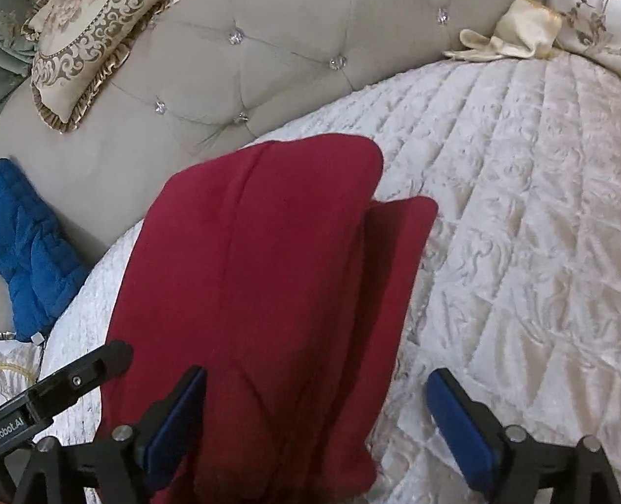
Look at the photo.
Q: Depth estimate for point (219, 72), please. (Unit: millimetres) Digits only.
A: 332
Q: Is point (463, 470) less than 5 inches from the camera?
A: Yes.
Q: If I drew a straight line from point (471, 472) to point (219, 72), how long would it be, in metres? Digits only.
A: 0.440
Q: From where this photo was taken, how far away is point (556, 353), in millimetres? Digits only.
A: 83
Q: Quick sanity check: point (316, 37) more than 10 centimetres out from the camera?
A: Yes.
